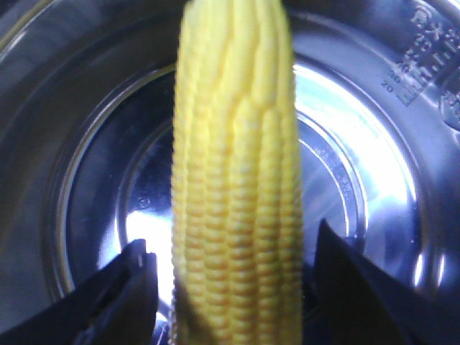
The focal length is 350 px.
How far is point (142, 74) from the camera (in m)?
0.177
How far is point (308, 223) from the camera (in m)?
0.181
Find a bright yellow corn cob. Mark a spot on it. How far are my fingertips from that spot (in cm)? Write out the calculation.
Where the fingertips would meet: at (236, 261), depth ≈ 11.7 cm
Bright yellow corn cob: at (238, 244), depth ≈ 10.2 cm
Ahead = object depth − fingertip depth = 10.2 − 11.7 = -1.5 cm
Right of the fingertips ≈ 0.0 cm
Down from the fingertips ≈ -0.9 cm
Distance = √(ahead² + right² + down²) = √((-1.5)² + 0.0² + (-0.9)²) = 1.7 cm
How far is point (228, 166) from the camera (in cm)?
10.2
